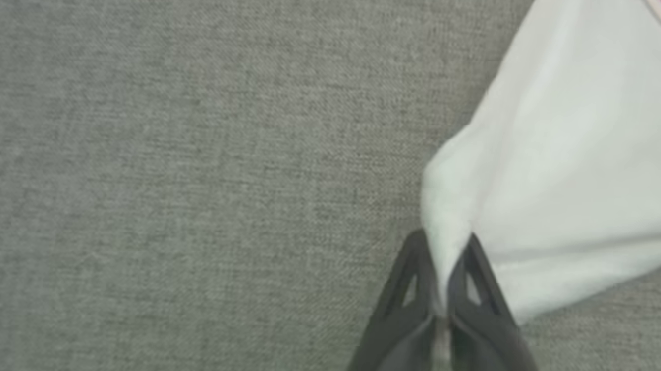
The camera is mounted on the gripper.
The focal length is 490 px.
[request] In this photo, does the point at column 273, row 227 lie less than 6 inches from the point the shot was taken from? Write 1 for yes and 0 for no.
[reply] 1
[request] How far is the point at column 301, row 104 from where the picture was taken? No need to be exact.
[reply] About 5 inches
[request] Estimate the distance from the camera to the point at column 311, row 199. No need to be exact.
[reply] About 5 inches
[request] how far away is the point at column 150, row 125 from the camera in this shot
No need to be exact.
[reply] About 5 inches
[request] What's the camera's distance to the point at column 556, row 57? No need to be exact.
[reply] About 5 inches
